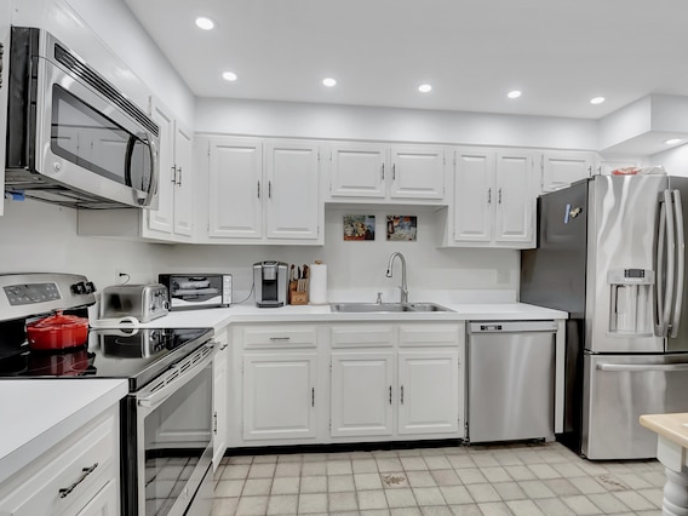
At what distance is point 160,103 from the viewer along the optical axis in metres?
2.16

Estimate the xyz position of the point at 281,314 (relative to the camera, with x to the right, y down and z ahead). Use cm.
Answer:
(-41, 37, 249)

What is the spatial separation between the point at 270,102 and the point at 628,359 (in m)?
3.05

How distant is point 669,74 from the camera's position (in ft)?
7.92

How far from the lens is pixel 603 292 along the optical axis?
2387 mm

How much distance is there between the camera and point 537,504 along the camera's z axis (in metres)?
1.99

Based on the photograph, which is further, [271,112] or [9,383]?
[271,112]

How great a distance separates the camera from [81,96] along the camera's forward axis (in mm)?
1286

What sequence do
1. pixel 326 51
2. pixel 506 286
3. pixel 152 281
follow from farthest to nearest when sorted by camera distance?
pixel 506 286 > pixel 152 281 > pixel 326 51

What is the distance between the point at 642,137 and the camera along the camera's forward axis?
2.79 m

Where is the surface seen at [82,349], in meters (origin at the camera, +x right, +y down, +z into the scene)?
(-1.02, 0.36, 1.51)

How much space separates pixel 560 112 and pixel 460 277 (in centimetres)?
155

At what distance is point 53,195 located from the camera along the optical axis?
1577mm

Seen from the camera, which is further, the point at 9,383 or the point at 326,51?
the point at 326,51

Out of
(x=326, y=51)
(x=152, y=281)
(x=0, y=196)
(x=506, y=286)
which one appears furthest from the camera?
(x=506, y=286)

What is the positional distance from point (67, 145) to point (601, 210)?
2.77 metres

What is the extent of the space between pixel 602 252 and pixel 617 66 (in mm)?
1165

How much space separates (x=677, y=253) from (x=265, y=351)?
8.81ft

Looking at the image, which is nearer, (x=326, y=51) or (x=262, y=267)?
(x=326, y=51)

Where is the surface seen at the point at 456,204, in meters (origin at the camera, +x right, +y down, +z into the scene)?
(0.89, -0.43, 2.97)

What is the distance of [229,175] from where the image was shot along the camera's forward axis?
2.81 m

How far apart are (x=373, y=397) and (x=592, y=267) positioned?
5.45 feet

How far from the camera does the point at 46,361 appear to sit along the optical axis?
4.39 ft
